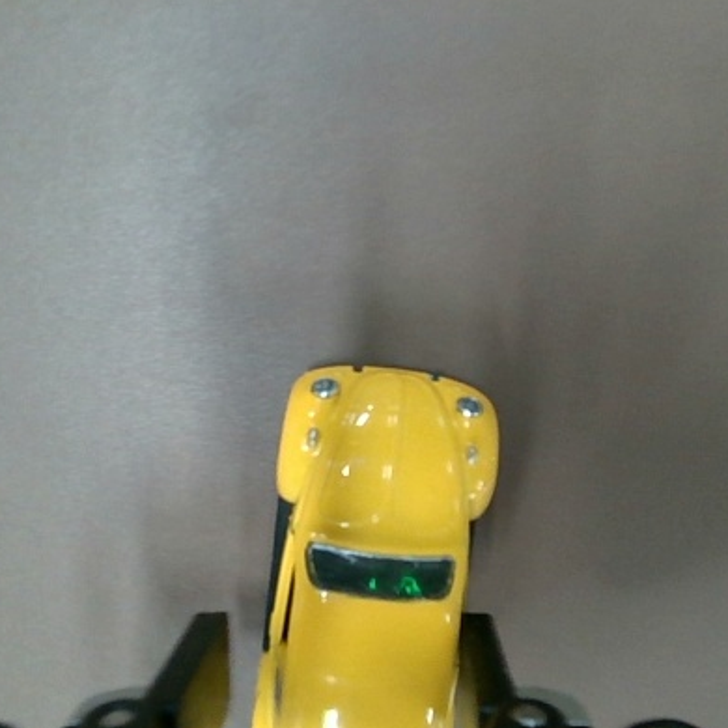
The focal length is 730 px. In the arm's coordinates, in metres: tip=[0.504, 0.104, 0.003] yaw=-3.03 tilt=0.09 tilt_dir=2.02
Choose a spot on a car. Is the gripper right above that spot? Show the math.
Car: pixel (368, 536)
Where the gripper would land: (339, 649)
Error right in the image ≈ 0.007 m
Error up in the image ≈ 0.035 m
Image right, in the arm's axes = (cos(yaw), sin(yaw)) = (cos(-3.03), sin(-3.03)) = (-0.994, -0.111)
Image up, in the arm's axes = (-sin(yaw), cos(yaw)) = (0.111, -0.994)
Move = error right × image right + error up × image up = 0.007 × (-0.994, -0.111) + 0.035 × (0.111, -0.994) = (-0.003, -0.036) m
Goal = tip + move = (0.504, 0.104) + (-0.003, -0.036) = (0.501, 0.068) m
Distance to move = √((-0.003)² + (-0.036)²) = 0.036 m
Lined up (within 0.02 m)? 0.036 ≥ 0.02, so no
